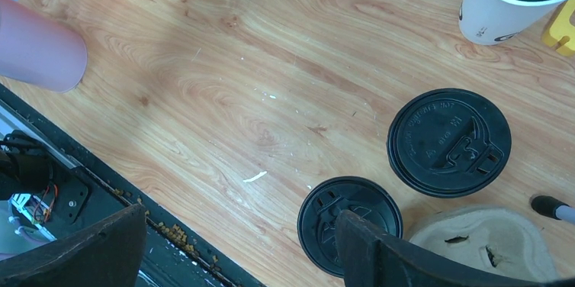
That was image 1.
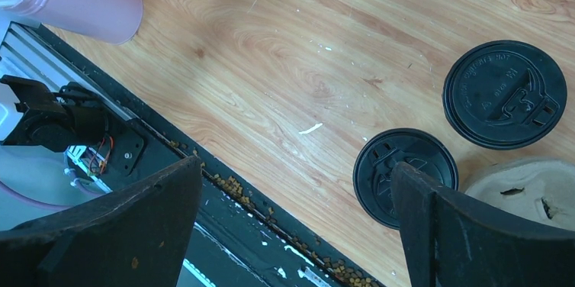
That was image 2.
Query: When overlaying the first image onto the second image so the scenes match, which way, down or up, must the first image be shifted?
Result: up
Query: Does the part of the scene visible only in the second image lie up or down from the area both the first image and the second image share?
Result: down
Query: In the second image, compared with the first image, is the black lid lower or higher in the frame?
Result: higher
